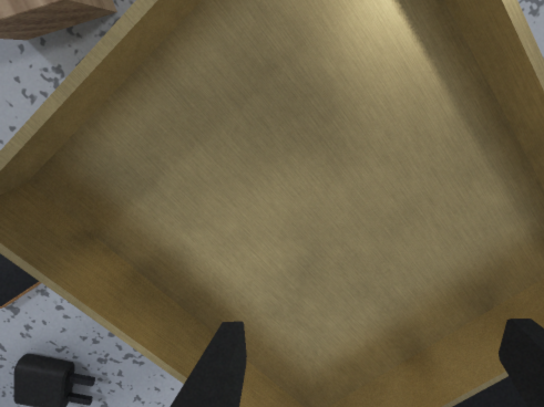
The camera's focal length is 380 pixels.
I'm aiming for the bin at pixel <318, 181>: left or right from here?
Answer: left
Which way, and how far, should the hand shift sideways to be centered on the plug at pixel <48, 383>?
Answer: left 8.4 inches
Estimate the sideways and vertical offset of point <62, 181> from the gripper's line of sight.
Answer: left 6.6 inches, up 0.6 inches
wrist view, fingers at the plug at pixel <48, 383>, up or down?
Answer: down
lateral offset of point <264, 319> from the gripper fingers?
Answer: left 2.0 inches
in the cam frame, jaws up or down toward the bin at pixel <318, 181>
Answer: up
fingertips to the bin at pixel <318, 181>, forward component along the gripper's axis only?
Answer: 5.5 inches
